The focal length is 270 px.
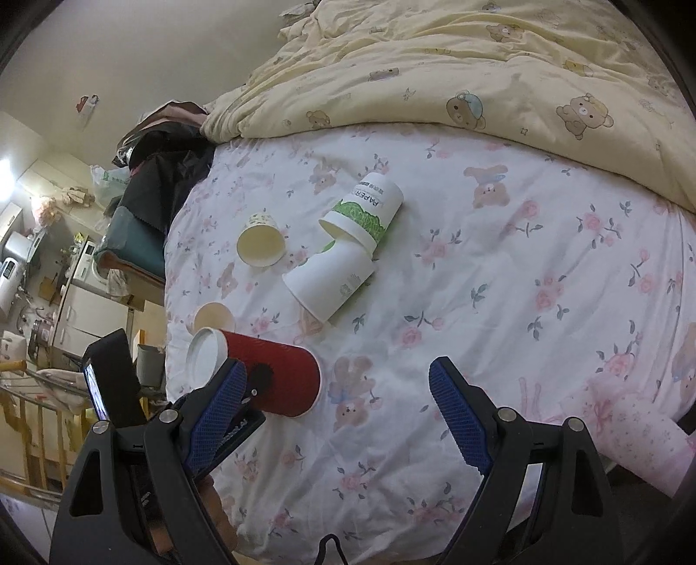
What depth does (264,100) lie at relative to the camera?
1.795 ft

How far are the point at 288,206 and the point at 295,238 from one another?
0.085 metres

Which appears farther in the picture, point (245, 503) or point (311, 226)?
point (311, 226)

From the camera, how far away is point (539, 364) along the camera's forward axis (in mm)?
158

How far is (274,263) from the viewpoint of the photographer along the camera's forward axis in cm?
39.3

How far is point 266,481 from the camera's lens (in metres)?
0.249

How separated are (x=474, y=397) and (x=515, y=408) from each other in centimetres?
12.7

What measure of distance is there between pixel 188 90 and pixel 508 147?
1604 mm

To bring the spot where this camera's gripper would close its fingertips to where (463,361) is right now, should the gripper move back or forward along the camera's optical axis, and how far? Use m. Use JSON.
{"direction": "forward", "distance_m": 0.074}

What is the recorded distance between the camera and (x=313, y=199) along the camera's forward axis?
41.1cm

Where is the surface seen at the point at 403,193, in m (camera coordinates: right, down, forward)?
(0.079, -0.115, 0.300)

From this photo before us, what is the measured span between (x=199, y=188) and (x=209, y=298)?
0.443m

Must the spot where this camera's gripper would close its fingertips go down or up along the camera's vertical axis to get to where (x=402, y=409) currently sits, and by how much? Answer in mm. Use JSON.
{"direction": "down", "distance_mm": 70}

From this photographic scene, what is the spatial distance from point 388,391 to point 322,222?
0.187 meters

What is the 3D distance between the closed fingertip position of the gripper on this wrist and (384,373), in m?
0.131

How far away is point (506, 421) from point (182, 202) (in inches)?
37.30

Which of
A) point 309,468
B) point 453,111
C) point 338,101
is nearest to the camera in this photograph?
point 309,468

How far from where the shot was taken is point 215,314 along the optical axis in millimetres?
367

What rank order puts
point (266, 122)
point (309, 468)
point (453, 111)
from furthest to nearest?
point (266, 122) → point (453, 111) → point (309, 468)

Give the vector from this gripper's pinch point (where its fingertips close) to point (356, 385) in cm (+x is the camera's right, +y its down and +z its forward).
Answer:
(1.7, 5.9, 12.3)

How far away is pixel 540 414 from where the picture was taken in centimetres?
13.9

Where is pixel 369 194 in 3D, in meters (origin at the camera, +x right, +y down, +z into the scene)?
(0.034, -0.100, 0.269)

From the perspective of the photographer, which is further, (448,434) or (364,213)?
(364,213)

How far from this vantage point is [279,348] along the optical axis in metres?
0.258

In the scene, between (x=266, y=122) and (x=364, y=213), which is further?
(x=266, y=122)

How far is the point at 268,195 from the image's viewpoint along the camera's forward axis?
0.488m

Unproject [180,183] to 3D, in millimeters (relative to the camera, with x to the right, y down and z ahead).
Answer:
(-629, -423, 879)
